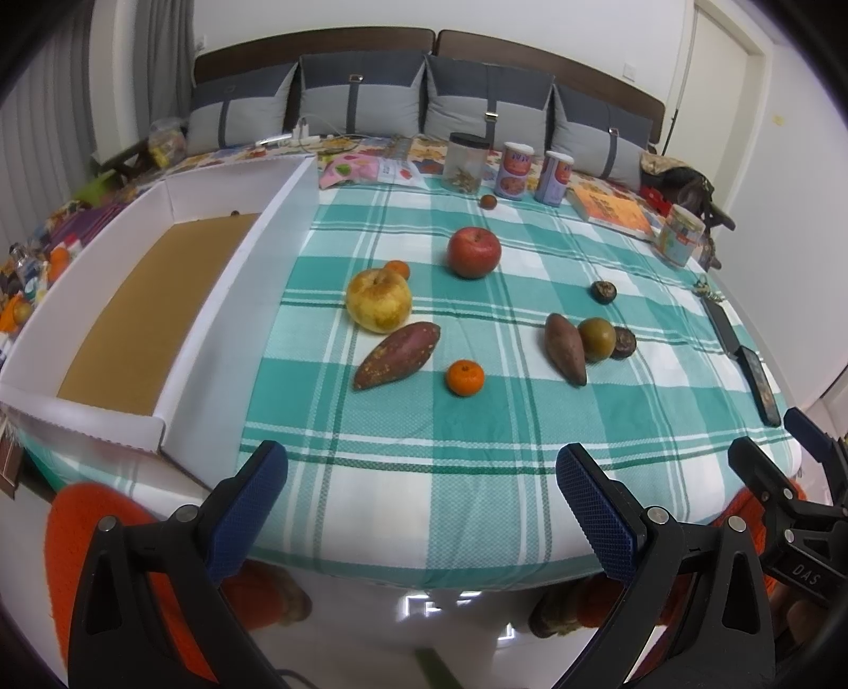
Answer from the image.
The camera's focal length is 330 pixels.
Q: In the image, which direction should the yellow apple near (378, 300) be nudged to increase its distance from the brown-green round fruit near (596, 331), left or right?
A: Left
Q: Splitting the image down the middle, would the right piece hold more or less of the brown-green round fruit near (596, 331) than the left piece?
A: More
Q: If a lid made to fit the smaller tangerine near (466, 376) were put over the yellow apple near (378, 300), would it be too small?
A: Yes
